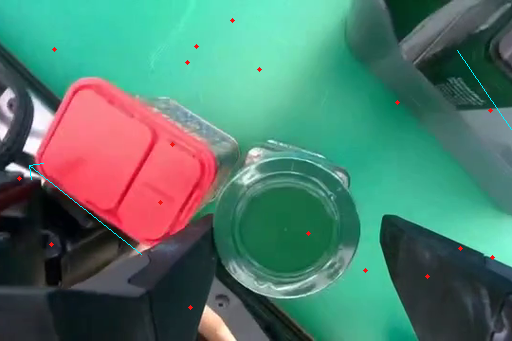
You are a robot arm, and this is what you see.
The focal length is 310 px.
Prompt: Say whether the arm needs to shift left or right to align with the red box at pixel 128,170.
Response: Left.

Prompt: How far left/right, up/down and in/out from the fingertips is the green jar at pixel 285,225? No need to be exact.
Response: Left: 0 centimeters, up: 1 centimeter and back: 1 centimeter.

